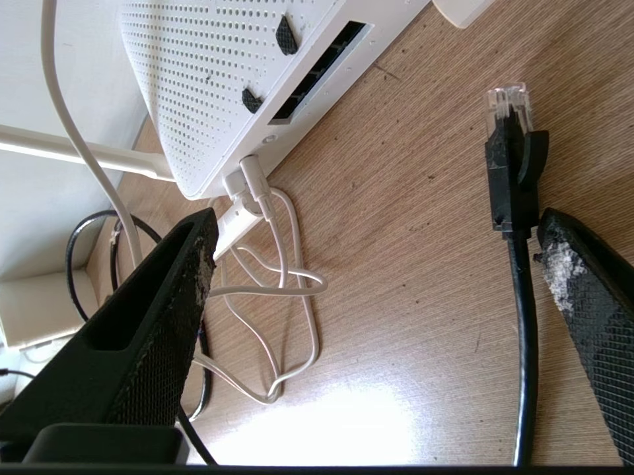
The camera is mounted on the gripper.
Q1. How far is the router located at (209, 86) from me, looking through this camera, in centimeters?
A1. ~18.1 cm

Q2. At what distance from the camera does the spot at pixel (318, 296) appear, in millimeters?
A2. ~213 mm

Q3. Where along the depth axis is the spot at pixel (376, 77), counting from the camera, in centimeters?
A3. ~16.0 cm

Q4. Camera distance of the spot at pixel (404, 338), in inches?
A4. ~6.9 in

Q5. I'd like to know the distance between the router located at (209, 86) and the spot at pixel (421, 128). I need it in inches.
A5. ~3.6 in

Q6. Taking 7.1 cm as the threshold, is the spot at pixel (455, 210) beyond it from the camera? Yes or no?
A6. yes

